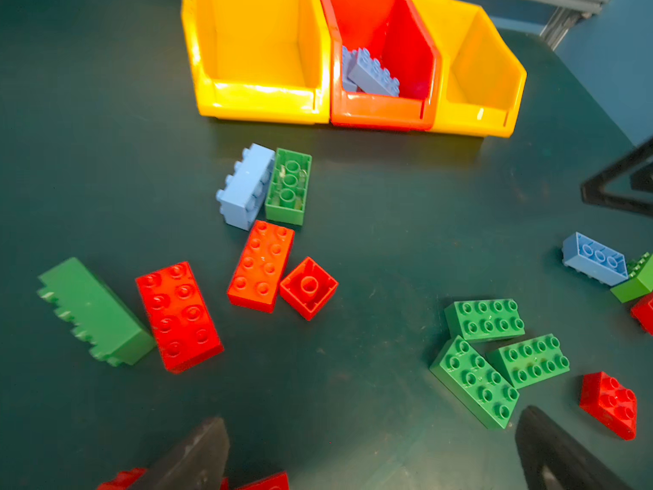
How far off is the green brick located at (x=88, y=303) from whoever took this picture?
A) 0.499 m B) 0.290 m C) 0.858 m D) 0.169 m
D)
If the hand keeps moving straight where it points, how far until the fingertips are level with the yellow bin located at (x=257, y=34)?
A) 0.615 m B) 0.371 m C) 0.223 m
B)
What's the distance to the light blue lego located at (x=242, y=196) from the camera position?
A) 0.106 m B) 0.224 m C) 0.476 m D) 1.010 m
B)
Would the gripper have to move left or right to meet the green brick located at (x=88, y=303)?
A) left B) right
A)
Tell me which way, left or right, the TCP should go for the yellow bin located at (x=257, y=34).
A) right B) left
B)
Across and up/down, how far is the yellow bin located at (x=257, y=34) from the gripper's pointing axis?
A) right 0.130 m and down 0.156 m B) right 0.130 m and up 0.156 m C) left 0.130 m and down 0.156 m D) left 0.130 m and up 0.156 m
D)
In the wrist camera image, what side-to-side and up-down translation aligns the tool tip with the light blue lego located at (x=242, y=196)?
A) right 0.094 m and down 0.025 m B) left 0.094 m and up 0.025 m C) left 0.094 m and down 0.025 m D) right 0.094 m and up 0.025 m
B)
